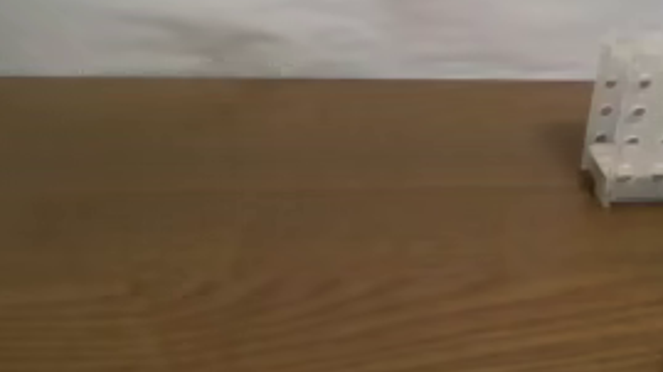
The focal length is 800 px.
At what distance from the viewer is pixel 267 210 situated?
470mm

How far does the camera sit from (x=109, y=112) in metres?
0.583

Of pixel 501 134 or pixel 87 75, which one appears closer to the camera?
pixel 501 134

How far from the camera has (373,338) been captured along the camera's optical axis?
0.374 meters

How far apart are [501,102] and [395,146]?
11.4cm

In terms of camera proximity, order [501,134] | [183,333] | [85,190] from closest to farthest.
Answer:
[183,333] → [85,190] → [501,134]

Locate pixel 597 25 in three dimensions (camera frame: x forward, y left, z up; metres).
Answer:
(0.611, -0.209, 0.126)

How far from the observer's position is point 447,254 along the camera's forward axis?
16.97 inches

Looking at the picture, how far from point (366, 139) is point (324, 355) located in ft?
0.709

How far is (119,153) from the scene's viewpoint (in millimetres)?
531

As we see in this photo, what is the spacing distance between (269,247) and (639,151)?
223 millimetres

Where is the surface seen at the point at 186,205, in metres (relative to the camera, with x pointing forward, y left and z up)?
(0.476, 0.083, -0.012)

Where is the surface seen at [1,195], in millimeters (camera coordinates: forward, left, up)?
(486, 192, -6)

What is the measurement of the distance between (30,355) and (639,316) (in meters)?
0.287

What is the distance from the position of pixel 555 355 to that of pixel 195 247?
197mm

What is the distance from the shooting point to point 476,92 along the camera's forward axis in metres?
0.615

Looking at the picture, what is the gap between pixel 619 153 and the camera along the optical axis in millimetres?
460

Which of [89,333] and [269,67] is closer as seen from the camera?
[89,333]

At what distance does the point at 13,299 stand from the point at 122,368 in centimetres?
7.9

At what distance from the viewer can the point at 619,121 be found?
17.68 inches

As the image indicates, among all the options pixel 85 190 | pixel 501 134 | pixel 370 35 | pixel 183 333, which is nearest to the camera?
pixel 183 333

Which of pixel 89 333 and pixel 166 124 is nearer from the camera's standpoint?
pixel 89 333

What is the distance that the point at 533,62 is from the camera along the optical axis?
0.628 metres
